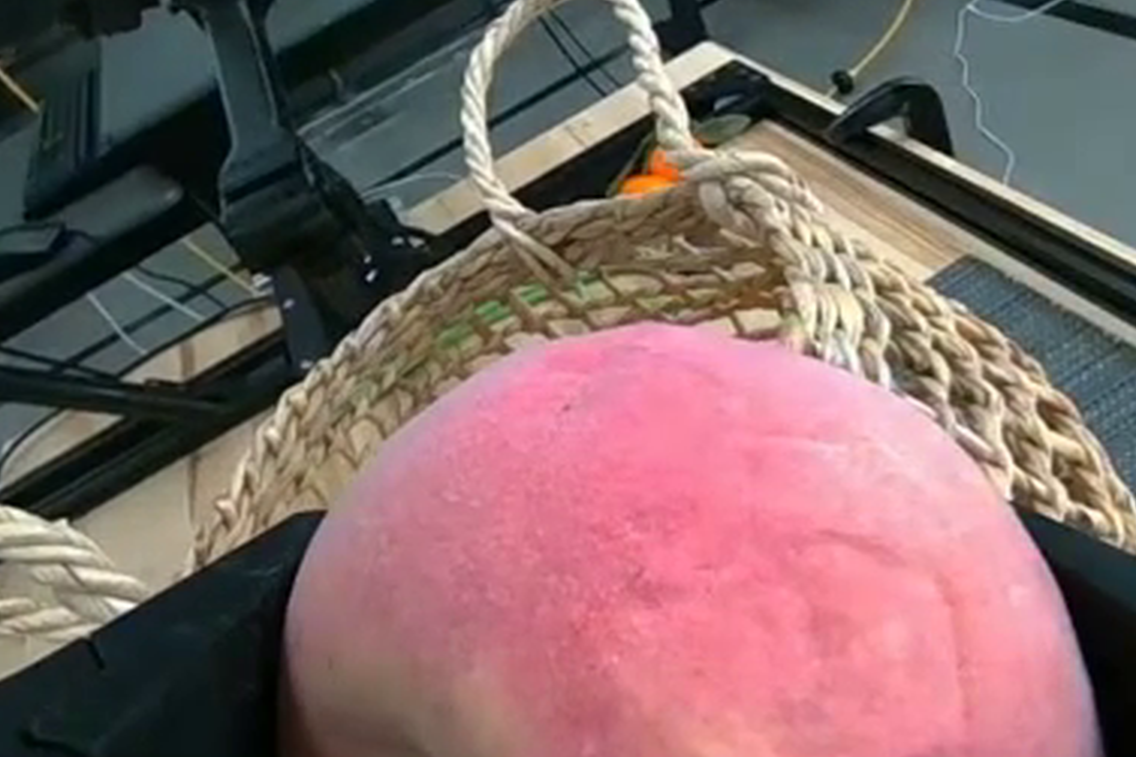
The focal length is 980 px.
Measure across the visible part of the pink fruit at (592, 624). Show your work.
Real size ≈ 6.1 cm
Edge pixels: (290, 624), (1065, 624)
Size in the image = 1065 - 290 = 775 px
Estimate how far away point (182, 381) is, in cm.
85.1
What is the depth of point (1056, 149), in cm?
194.5
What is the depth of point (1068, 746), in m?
0.070
